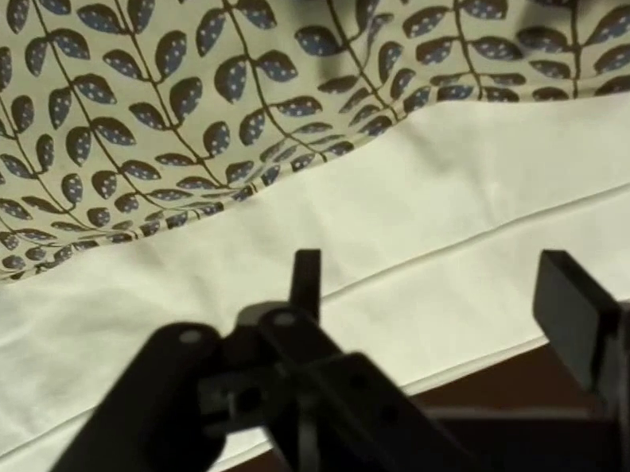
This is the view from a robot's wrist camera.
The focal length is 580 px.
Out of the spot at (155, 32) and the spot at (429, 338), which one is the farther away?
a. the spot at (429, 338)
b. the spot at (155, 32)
a
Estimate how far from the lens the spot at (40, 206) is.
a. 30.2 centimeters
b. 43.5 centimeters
a
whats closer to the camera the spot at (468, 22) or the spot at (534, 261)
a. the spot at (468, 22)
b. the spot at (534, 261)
a
